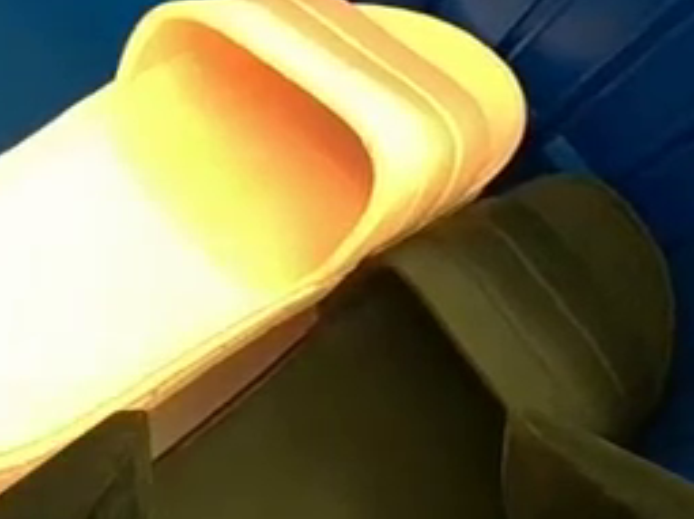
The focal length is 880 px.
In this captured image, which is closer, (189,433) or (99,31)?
(189,433)

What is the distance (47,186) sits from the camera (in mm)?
241

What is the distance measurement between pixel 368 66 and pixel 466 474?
0.125 meters

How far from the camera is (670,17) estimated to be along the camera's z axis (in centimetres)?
28.2

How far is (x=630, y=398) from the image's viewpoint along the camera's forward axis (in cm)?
28.2

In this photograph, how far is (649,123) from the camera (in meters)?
0.312

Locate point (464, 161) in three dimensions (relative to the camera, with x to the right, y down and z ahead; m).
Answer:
(0.036, -0.030, 0.284)

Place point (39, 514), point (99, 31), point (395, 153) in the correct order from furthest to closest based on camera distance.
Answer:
1. point (99, 31)
2. point (395, 153)
3. point (39, 514)

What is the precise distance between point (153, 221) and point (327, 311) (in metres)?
0.061

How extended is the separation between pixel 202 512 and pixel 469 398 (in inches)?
3.36

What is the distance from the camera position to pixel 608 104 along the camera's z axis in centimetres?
32.0

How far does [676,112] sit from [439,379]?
4.73 inches

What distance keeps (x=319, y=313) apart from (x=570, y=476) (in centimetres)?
18.7

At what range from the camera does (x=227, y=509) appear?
0.247 meters

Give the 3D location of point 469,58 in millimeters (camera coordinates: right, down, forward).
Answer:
(42, -71, 322)

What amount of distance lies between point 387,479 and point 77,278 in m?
0.106

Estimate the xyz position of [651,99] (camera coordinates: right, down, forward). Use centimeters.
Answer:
(10.0, -5.3, 30.5)

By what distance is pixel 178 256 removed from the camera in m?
0.244

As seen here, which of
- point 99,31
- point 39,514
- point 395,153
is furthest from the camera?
point 99,31

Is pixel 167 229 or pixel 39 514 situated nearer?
pixel 39 514

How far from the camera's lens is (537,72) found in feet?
1.106

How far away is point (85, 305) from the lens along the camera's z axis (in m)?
0.225
